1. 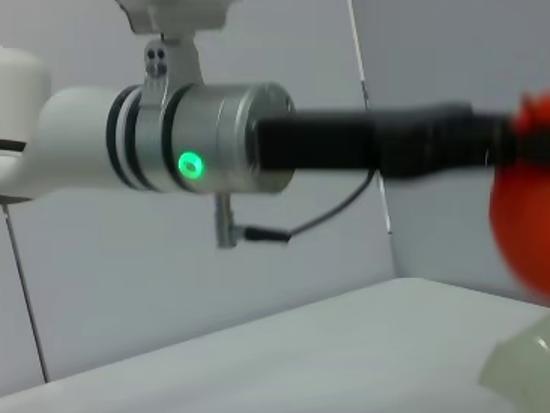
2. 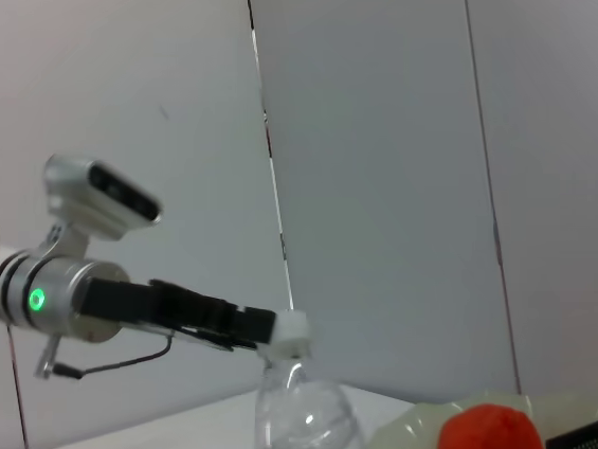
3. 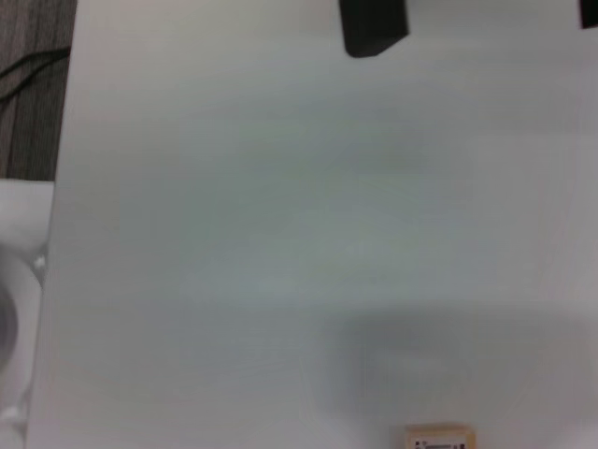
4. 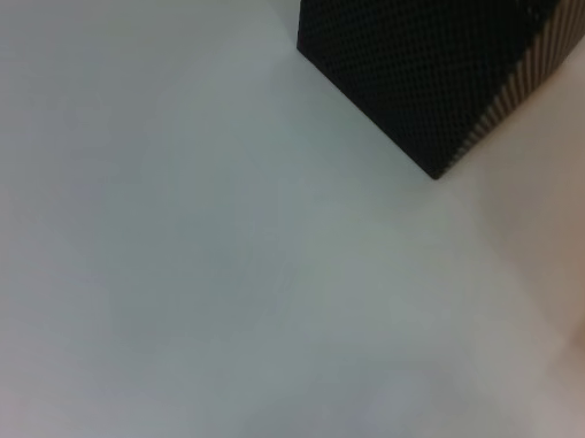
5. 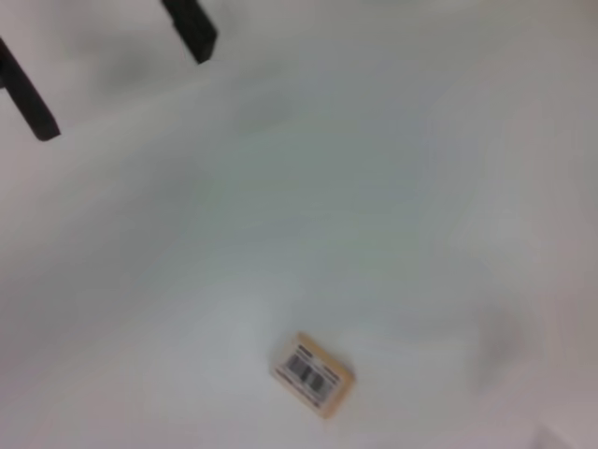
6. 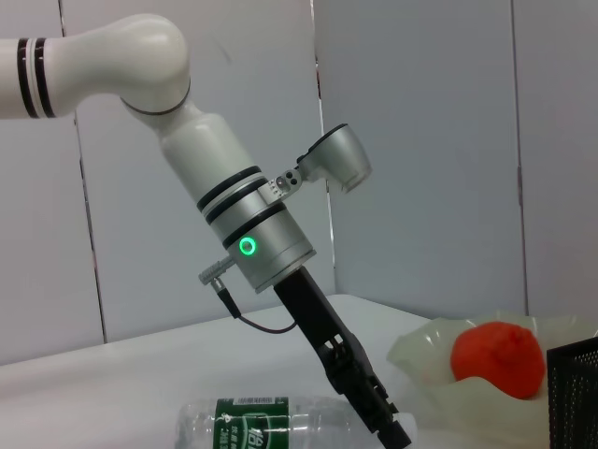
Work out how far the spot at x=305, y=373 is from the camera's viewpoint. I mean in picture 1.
Close to 76.8 cm.
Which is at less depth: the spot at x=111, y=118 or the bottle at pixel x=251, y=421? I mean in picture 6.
The nearer one is the bottle at pixel x=251, y=421.
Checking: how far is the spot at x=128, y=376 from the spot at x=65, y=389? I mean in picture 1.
That's roughly 5.9 cm.
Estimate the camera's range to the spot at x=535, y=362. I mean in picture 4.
Around 22.7 cm.
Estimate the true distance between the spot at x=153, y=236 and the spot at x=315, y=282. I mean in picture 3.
Roughly 6.4 cm.
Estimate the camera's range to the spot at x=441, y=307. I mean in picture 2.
It's about 74.6 cm away.
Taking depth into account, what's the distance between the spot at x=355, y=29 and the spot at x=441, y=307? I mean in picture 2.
36.0 cm
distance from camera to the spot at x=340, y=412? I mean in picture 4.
Approximately 22.0 cm.
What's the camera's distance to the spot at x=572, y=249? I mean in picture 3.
Looks like 20.4 cm.
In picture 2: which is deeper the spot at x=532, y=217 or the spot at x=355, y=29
The more distant is the spot at x=355, y=29.
